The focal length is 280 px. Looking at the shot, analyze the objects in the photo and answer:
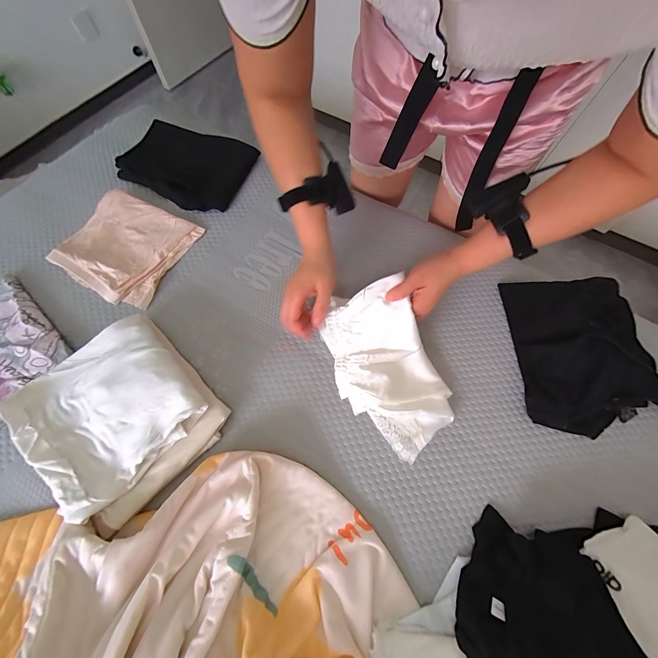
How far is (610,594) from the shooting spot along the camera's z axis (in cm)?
31.2

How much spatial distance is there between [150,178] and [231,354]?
1.424 ft

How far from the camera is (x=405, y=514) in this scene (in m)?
0.39

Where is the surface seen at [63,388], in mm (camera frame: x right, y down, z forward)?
(-358, 81, 381)

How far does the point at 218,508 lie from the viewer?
336 millimetres

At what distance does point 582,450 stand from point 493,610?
0.869ft

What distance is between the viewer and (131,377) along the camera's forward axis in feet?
1.25

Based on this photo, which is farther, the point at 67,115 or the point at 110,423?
the point at 67,115

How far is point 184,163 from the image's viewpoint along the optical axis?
60.3 centimetres

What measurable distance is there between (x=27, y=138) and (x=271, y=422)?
217.4 centimetres

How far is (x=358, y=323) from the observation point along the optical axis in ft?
1.40

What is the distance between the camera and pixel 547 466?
0.42m

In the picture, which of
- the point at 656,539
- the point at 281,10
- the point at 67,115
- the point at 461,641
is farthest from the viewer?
the point at 67,115

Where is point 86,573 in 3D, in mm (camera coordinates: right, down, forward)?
(-273, 275, 319)

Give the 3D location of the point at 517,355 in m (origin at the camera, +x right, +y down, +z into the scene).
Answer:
(0.315, 0.045, 0.474)

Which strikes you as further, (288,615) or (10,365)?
(10,365)

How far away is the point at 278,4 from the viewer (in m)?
0.25

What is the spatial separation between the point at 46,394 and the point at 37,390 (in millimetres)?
16

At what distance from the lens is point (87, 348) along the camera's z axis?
40.6 centimetres

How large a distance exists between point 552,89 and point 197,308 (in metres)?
0.62

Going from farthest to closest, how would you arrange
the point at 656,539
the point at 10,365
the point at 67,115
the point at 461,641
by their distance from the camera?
1. the point at 67,115
2. the point at 10,365
3. the point at 656,539
4. the point at 461,641

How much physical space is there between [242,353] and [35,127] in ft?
6.83

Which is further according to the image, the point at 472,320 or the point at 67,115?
the point at 67,115
